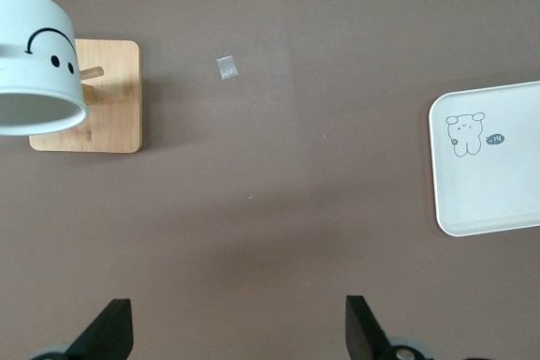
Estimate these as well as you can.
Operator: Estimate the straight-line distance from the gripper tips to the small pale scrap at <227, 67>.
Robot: 42.1 centimeters.
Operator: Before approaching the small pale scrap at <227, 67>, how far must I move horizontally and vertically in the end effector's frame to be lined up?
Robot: 4.3 centimeters left and 17.5 centimeters up.
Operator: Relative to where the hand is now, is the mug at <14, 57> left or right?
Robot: Left.
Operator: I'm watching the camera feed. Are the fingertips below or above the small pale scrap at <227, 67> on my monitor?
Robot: Below.
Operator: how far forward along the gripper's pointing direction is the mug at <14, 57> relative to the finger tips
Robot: 9.3 centimeters.
